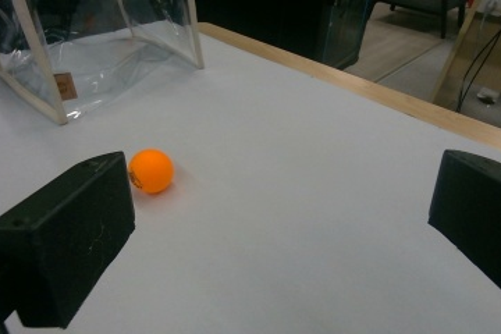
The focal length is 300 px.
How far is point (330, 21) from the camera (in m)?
1.59
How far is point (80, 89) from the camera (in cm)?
40.7
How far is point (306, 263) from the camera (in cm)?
23.5
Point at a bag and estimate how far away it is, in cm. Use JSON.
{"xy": [91, 56], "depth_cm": 46.5}
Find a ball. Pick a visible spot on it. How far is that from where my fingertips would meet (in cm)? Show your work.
Where the fingertips would meet: pixel (283, 184), depth ≈ 11.2 cm
Ball: pixel (150, 170), depth ≈ 26.3 cm
Ahead = object depth - fingertip depth = 26.3 - 11.2 = 15.1 cm
Right of the fingertips ≈ -10.3 cm
Down from the fingertips ≈ -0.3 cm
Total distance = √(ahead² + right² + down²) = √(15.1² + (-10.3)² + (-0.3)²) = 18.3 cm
